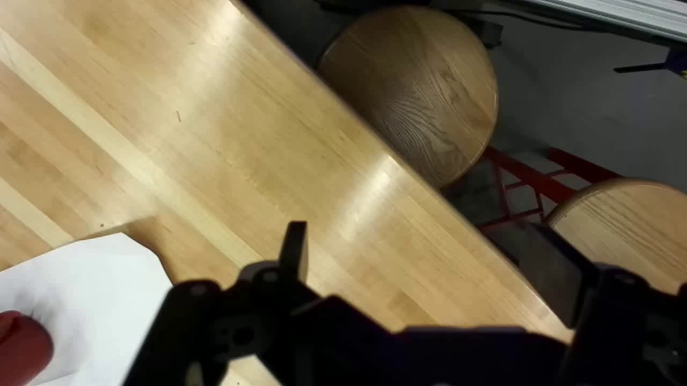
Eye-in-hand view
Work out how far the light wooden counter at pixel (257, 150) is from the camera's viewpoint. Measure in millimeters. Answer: 400 millimeters
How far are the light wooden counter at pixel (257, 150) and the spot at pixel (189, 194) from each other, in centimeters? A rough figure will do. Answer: 9 centimeters
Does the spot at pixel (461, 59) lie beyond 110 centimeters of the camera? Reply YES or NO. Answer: NO
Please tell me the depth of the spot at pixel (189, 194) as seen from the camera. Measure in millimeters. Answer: 415 millimeters
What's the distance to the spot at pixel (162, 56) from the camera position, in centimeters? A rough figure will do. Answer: 38 centimeters
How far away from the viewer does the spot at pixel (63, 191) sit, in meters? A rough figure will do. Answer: 0.42 meters
